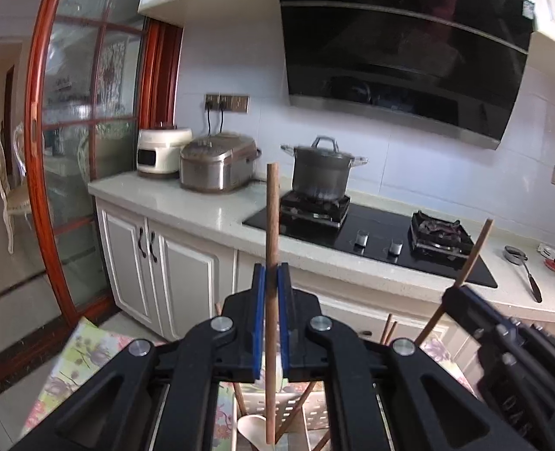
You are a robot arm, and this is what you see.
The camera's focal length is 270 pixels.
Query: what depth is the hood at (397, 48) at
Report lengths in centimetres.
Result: 68.6
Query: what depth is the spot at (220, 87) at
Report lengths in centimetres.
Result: 121.6
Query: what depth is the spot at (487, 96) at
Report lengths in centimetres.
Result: 64.8
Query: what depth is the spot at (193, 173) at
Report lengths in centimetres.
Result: 98.0
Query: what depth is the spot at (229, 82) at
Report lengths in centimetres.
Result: 119.1
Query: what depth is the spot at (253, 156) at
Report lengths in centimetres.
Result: 109.7
